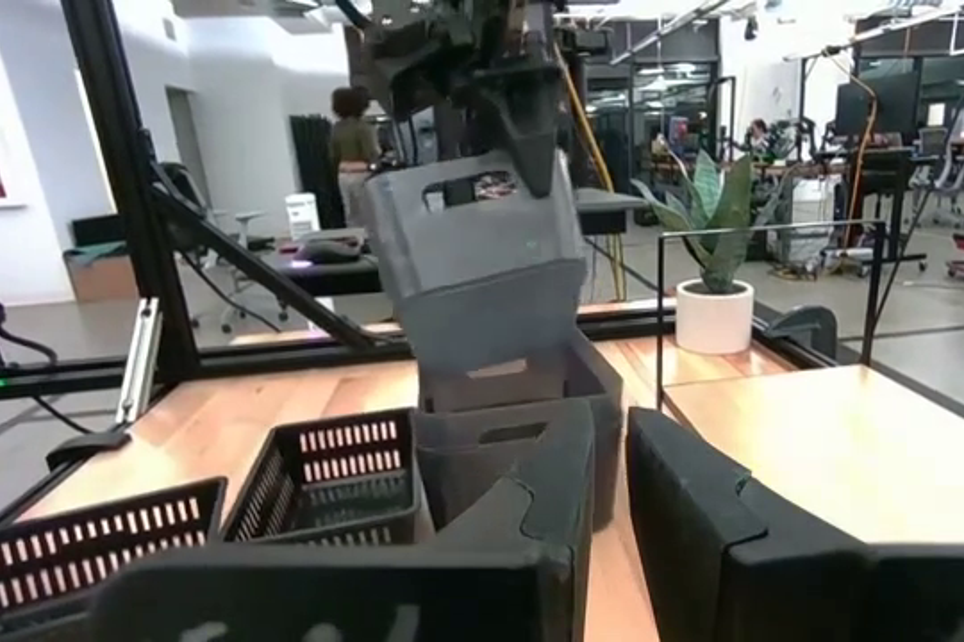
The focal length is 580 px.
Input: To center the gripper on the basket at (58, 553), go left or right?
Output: Pretty sure it's left.
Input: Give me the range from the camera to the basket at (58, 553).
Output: Somewhere near 14 inches.
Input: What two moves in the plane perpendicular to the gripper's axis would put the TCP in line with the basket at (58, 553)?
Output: Go 13 inches left and 8 inches down.
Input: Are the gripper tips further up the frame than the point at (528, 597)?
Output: Yes.
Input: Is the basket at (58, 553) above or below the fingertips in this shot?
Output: The basket at (58, 553) appears below the fingertips in the shot.
